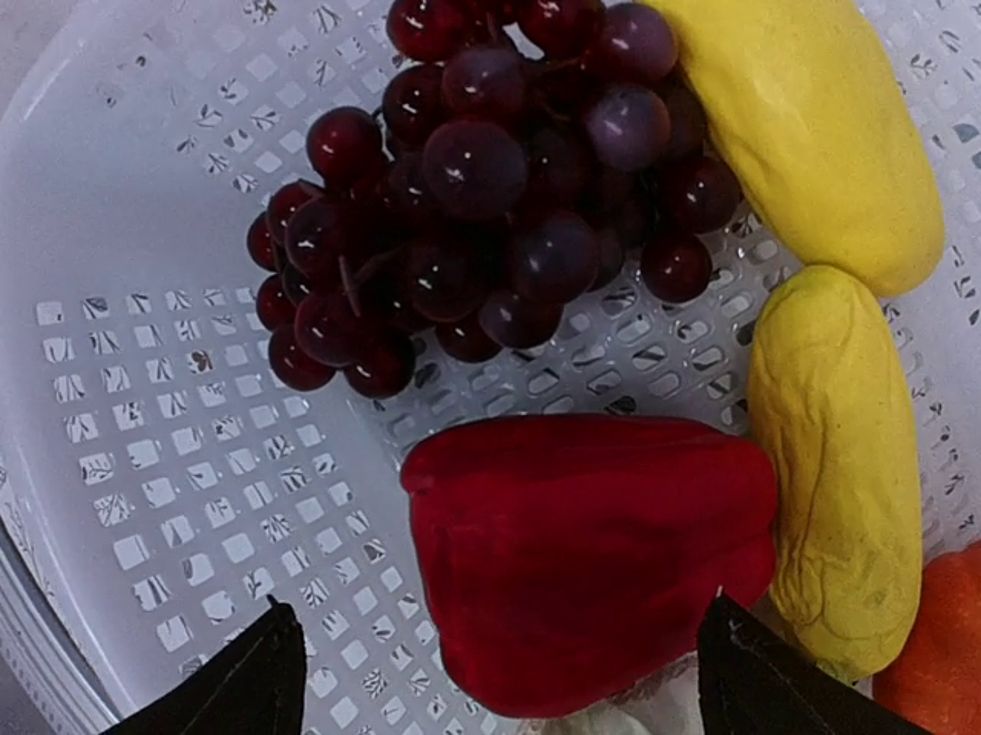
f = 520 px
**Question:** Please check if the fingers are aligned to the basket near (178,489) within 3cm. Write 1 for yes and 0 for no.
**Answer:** 0

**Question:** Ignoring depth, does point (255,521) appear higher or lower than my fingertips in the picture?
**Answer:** In the picture, point (255,521) appears higher than the fingertips.

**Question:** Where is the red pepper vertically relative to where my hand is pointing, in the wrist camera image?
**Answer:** Target offset 1.8cm up.

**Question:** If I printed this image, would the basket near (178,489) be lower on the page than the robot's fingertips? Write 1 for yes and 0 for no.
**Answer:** 0.

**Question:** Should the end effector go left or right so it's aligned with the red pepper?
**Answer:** Should be right.

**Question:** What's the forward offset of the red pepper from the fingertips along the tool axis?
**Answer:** That'd be 0.8cm.

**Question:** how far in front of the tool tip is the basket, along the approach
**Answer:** 2.4cm.

